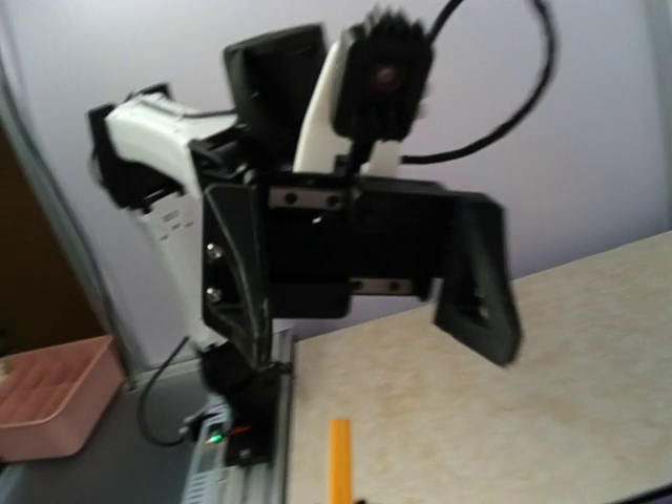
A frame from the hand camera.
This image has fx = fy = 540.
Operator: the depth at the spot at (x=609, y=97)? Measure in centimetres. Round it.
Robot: 79 cm, roughly.
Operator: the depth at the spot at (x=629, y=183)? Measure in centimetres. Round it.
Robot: 84 cm, roughly.
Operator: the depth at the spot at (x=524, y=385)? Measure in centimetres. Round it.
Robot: 63 cm, roughly.
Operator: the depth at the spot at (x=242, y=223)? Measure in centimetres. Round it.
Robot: 20 cm, roughly.
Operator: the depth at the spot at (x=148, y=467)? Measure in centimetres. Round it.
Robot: 70 cm, roughly.
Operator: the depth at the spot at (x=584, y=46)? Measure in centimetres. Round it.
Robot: 76 cm, roughly.
